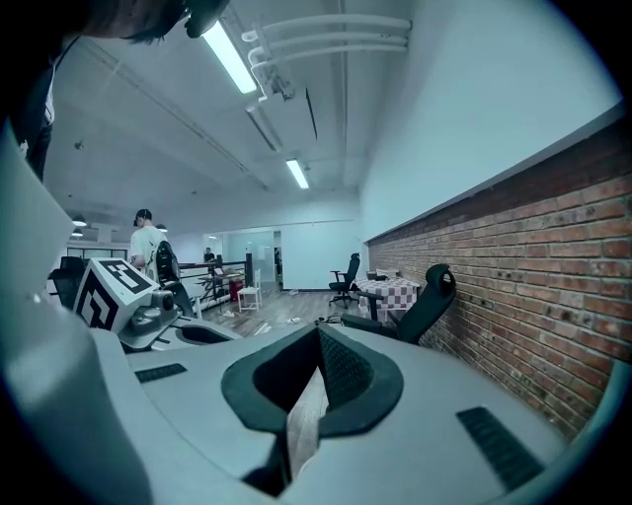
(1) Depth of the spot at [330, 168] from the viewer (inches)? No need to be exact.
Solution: Approx. 127 in.
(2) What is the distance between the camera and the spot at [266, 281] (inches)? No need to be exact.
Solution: Approx. 188 in.
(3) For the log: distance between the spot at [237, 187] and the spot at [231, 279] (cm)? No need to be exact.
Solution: Approx. 297 cm.
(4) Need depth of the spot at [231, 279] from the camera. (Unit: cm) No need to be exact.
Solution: Approx. 346 cm.
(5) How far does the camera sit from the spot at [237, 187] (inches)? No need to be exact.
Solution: Approx. 170 in.
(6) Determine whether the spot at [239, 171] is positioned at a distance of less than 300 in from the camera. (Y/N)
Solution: Y.
